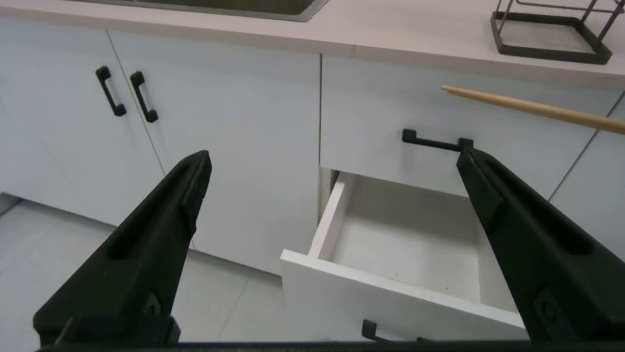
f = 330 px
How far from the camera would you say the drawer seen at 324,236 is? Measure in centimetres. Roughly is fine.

54 cm.

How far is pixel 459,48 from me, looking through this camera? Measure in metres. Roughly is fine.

0.43 m.

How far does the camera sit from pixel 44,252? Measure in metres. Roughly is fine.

1.03 m.

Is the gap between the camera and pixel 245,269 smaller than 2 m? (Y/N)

Y.

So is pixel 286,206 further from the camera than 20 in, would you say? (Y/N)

Y.

